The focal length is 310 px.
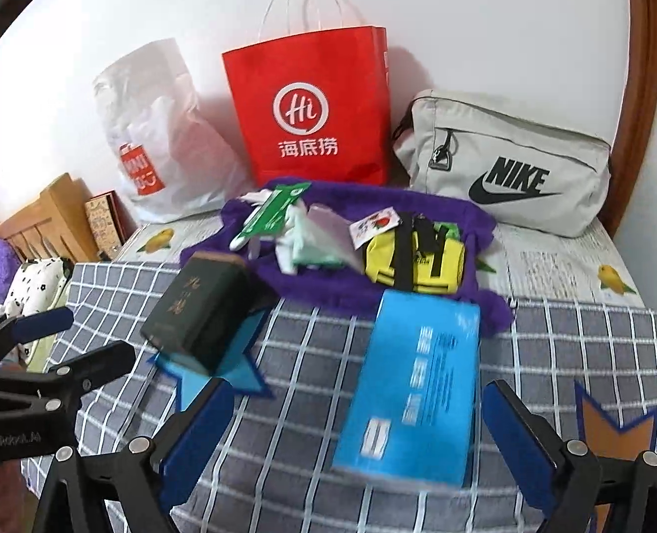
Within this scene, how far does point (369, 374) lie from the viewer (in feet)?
0.689

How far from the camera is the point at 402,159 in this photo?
45.1 centimetres

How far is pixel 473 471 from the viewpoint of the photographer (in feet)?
0.592

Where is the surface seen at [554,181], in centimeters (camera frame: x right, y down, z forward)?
(31.4, -13.0, 33.6)

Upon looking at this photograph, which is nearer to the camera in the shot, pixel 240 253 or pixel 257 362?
pixel 257 362

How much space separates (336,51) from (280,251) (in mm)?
280

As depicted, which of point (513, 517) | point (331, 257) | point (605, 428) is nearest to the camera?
point (513, 517)

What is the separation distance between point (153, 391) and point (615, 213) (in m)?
0.867

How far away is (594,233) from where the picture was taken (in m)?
0.371

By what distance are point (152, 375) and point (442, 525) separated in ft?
1.061

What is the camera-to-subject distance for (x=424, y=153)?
41.8 cm

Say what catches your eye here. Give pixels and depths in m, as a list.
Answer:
- checked cloth [575, 334]: 0.242 m

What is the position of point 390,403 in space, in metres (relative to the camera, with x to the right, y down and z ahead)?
(0.041, 0.092, 0.189)

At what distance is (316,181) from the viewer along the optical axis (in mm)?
479

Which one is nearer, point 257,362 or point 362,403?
point 362,403

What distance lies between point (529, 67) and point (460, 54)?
128mm

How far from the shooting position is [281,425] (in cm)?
24.2

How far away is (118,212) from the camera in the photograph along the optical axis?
0.775m
